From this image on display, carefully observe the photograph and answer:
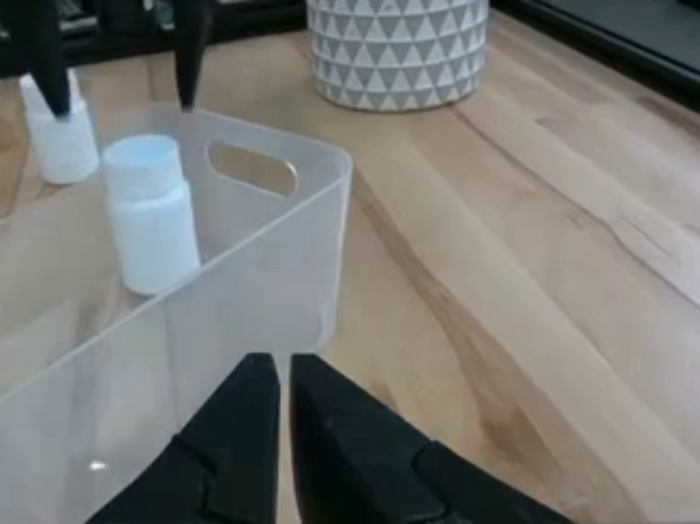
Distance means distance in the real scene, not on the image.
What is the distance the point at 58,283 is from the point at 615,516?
262 mm

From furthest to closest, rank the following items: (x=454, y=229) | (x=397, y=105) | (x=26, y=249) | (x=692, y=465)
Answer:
(x=397, y=105) → (x=454, y=229) → (x=26, y=249) → (x=692, y=465)

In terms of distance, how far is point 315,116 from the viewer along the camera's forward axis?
0.53m

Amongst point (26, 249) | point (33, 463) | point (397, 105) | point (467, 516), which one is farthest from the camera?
point (397, 105)

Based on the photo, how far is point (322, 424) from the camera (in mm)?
84

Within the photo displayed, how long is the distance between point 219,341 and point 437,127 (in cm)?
29.4

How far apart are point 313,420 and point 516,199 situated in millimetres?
347

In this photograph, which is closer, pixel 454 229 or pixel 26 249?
pixel 26 249

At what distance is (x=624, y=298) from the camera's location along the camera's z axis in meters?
0.34

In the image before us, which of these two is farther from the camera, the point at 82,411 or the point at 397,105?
the point at 397,105

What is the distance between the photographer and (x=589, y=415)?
0.916 feet

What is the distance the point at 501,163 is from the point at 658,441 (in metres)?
0.23

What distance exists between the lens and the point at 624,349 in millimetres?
311

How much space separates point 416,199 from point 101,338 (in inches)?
9.84

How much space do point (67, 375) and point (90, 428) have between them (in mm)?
29

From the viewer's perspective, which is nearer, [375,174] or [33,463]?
[33,463]

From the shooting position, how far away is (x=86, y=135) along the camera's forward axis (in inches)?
17.74

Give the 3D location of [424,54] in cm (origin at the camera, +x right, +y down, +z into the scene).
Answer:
(5.0, -14.5, 50.5)

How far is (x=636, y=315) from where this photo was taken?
33.0 centimetres

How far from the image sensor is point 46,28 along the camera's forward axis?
26.4 centimetres

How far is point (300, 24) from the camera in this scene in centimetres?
72.0

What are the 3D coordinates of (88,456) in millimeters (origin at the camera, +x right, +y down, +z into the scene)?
(-88, 66, 224)

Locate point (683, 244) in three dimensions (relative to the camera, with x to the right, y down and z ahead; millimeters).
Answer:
(161, -8, 375)
